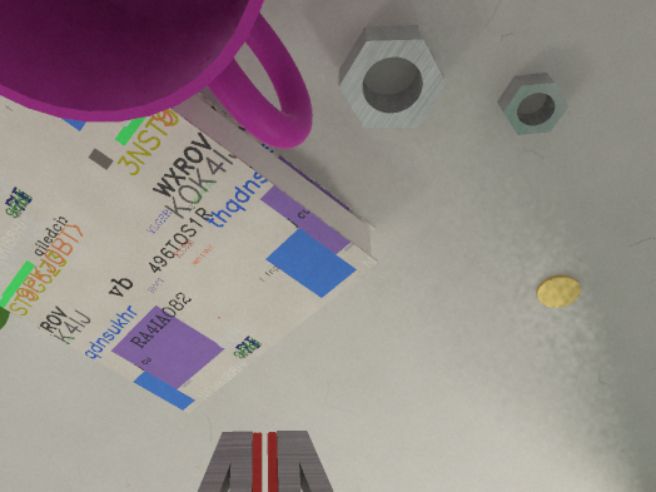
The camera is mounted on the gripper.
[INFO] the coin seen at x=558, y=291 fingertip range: 20.9cm.
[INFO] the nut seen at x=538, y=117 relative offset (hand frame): Right 10.2cm; up 0.2cm; forward 13.4cm.
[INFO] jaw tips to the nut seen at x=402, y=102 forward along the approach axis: 13.5cm.
